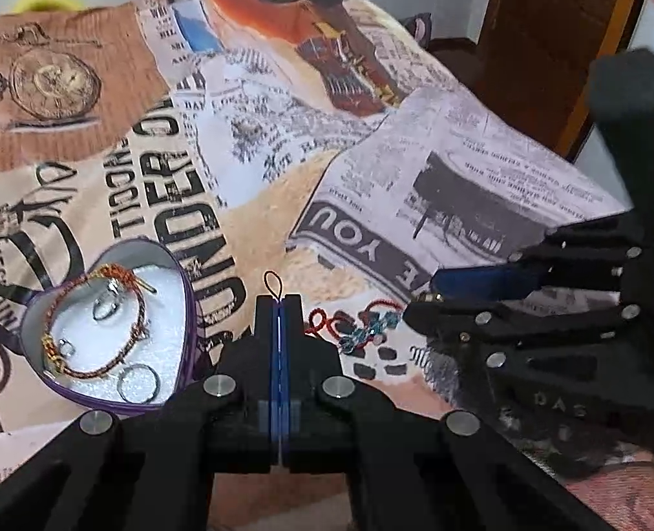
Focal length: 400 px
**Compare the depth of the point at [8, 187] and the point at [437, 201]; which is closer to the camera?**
point at [437, 201]

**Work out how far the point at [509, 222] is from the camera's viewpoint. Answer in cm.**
26.7

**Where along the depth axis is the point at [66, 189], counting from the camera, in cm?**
29.2

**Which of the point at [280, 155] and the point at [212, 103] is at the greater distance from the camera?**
point at [212, 103]

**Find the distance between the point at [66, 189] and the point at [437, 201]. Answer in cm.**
30.7

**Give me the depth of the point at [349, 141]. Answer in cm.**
28.9

